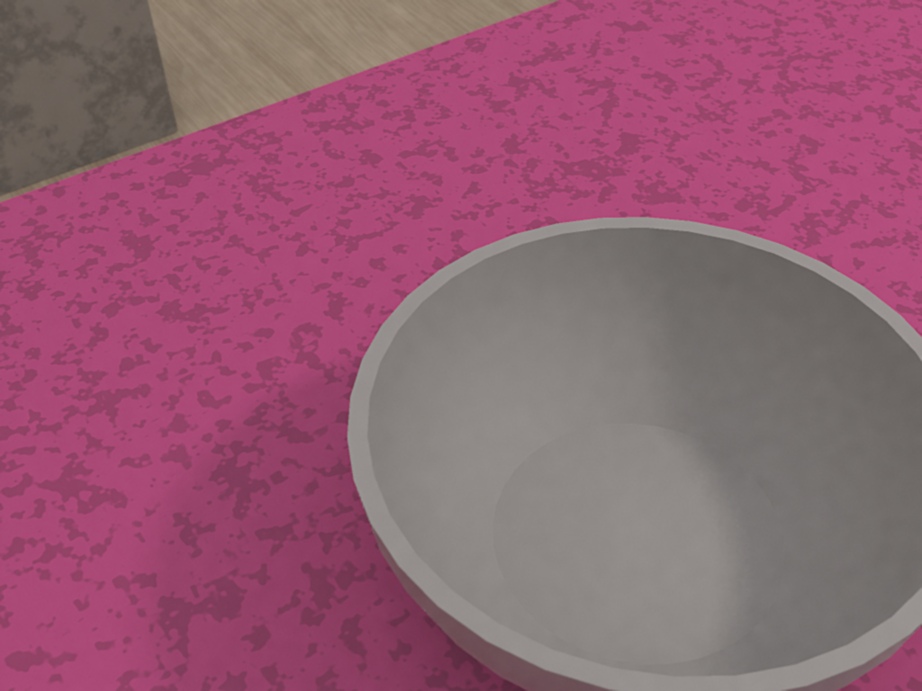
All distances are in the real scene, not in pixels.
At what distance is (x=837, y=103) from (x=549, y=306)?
131mm

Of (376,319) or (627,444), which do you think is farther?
(376,319)

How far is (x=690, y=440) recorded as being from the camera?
208 mm

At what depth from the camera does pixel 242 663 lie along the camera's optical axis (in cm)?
18.1

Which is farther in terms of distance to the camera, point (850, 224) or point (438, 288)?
point (850, 224)

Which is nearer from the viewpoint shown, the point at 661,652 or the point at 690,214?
the point at 661,652

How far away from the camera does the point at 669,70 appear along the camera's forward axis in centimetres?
30.6

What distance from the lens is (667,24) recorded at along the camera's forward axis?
12.73 inches

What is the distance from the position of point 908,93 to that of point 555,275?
14.6 cm

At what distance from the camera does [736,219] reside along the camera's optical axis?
260 mm

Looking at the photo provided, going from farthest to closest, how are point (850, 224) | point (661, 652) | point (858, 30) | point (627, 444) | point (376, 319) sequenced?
point (858, 30), point (850, 224), point (376, 319), point (627, 444), point (661, 652)

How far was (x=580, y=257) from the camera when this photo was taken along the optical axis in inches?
8.06

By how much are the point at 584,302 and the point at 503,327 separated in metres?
0.017

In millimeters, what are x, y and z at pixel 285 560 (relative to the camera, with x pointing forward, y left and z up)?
(195, 31, -38)

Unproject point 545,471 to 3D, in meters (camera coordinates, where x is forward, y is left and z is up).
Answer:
(0.203, -0.015, -0.023)

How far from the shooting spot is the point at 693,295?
0.679 feet

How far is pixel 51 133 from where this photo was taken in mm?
1622

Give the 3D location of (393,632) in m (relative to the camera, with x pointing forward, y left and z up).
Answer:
(0.185, 0.011, -0.048)

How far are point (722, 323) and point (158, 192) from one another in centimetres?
14.1

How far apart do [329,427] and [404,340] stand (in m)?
0.038

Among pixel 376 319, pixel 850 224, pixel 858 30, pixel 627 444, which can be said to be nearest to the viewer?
pixel 627 444

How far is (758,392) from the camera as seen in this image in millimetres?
205
